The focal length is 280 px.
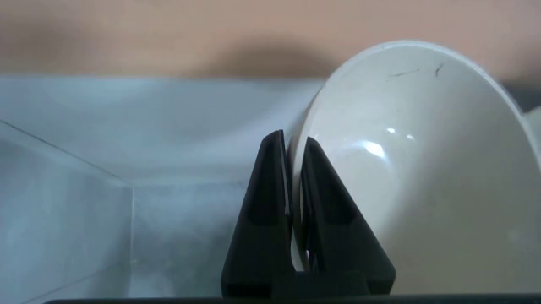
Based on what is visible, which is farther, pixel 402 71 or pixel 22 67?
pixel 22 67

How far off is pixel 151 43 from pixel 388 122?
194 millimetres

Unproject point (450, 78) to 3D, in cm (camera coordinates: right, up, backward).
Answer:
(9.9, 4.3, -15.0)

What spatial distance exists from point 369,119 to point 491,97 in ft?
0.214

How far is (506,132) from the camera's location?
15.2cm

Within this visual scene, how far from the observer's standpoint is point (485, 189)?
16.2cm

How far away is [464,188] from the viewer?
16.8cm

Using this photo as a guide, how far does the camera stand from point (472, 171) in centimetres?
16.6

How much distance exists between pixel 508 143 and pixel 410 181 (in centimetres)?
5.5

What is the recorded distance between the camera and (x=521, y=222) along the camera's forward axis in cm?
14.6

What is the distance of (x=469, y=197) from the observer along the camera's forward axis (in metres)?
0.166

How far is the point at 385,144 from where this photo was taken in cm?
17.7

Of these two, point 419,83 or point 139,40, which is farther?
point 139,40

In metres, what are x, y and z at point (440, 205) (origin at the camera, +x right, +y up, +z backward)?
(0.109, -0.031, -0.174)

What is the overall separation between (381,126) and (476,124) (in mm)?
53

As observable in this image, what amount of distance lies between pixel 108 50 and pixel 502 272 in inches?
11.97

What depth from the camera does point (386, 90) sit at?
0.511 ft

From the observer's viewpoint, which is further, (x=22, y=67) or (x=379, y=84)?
(x=22, y=67)

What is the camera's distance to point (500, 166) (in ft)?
0.514

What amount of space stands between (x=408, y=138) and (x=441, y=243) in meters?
0.068

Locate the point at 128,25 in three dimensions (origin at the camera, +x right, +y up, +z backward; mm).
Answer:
(-117, 109, -227)
